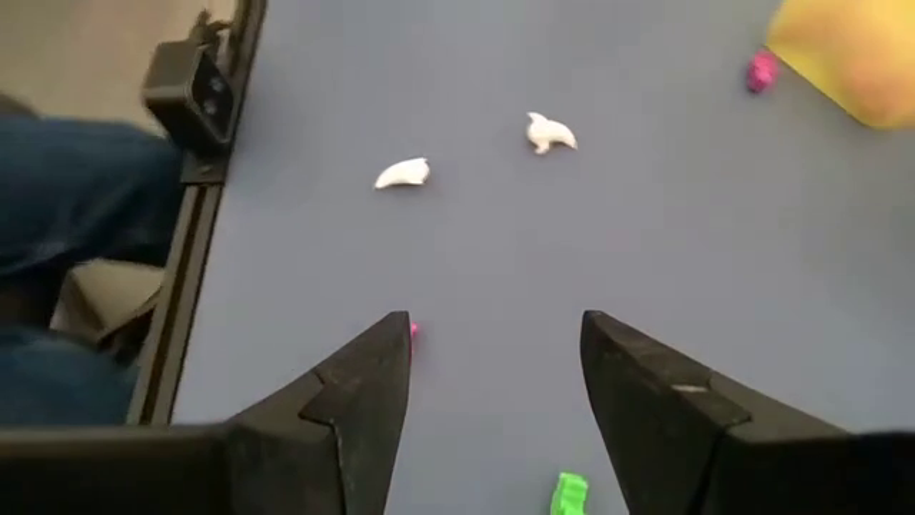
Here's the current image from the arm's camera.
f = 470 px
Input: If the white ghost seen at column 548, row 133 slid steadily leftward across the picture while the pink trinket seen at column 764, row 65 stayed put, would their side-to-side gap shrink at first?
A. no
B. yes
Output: A.
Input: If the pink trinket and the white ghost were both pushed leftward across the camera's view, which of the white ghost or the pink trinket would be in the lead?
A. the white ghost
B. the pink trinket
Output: A.
